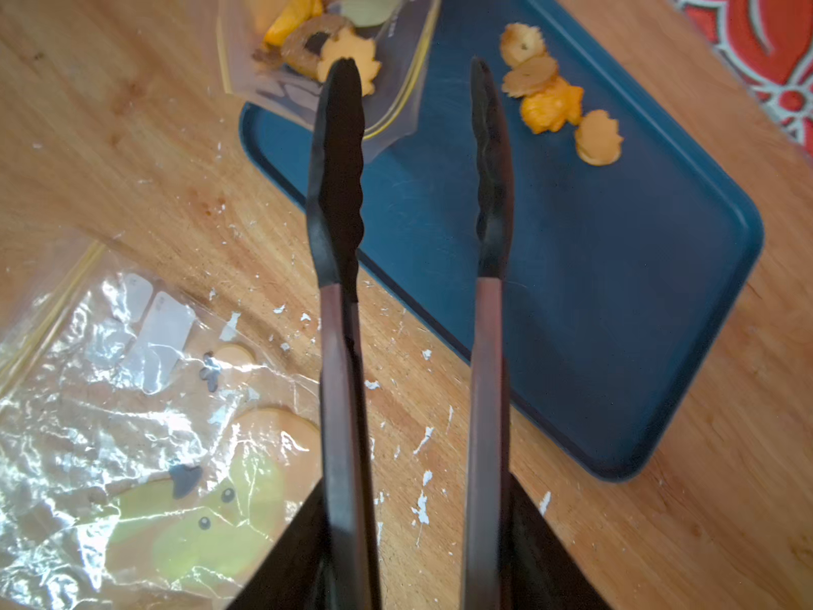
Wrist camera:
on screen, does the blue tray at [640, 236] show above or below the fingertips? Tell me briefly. In the image, the blue tray at [640, 236] is above the fingertips.
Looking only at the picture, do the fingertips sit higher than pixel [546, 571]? Yes.
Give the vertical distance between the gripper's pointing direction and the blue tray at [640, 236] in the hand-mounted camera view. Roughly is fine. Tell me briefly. Looks like 1 mm up.
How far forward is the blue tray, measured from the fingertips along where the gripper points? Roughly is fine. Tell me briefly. Looks like 223 mm.
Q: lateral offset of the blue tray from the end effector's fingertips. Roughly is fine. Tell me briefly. Maybe 188 mm to the right.
